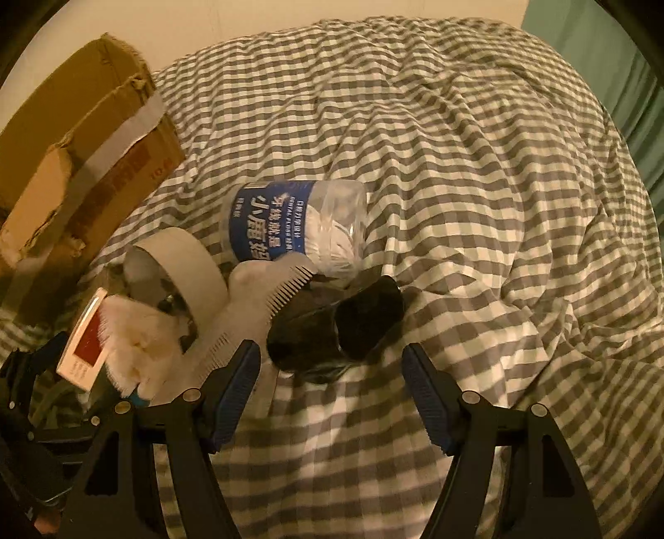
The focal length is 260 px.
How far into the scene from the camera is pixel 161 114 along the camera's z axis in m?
0.16

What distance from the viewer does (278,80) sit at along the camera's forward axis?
27.1 centimetres

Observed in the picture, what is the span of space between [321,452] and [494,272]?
15.2cm

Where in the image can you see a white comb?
[265, 299]

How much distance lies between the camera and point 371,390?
0.419 ft

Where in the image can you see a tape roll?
[179, 265]

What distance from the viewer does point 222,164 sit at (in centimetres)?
23.4

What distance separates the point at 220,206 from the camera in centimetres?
21.0

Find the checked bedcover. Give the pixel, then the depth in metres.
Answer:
[477,165], 0.196 metres

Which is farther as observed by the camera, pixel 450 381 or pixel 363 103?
pixel 363 103

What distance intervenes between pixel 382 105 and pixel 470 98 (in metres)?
0.11

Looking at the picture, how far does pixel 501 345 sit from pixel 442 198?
0.389 ft

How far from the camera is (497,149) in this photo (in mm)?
203

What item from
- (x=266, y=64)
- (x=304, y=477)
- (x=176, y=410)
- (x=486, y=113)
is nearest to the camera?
(x=176, y=410)

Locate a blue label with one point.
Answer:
(299, 224)

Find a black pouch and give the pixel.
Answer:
(336,327)

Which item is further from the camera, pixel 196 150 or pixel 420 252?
pixel 196 150

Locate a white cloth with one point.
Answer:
(137, 339)

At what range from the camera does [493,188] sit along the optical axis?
190mm

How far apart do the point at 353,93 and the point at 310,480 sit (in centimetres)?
37.2

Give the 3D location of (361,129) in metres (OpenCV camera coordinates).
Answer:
(0.032, -0.155, 0.233)

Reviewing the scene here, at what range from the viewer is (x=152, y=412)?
0.198 ft

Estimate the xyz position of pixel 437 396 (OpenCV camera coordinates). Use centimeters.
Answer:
(3.4, 3.9, 7.2)
